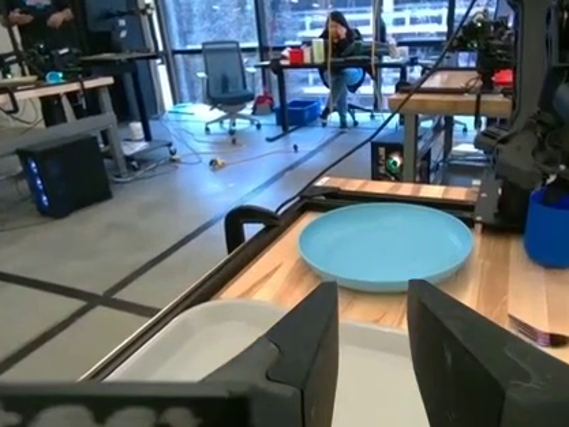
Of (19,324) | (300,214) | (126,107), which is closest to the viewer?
(300,214)

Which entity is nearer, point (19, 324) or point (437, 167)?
point (19, 324)

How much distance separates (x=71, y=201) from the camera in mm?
3681

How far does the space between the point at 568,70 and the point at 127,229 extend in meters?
3.17

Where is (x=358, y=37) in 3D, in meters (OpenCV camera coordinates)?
(0.817, -1.935, 4.835)

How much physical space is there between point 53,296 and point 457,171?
2854mm

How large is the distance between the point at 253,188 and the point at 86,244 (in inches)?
52.95

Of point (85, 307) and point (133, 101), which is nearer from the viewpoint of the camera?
point (85, 307)

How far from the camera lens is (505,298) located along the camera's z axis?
53.0cm

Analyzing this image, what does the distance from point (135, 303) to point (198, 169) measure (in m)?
2.34

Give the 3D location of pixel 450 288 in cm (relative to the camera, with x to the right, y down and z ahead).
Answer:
(22.1, 10.0, 56.4)

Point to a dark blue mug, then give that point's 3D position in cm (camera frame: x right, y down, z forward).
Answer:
[562,227], at (37.0, 1.8, 54.7)

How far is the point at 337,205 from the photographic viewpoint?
0.84 m

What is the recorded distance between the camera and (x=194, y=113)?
19.745 feet

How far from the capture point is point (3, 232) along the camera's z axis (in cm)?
343.0

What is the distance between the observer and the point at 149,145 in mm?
5065

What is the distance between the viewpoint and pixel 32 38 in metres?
4.05

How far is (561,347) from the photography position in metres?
0.44
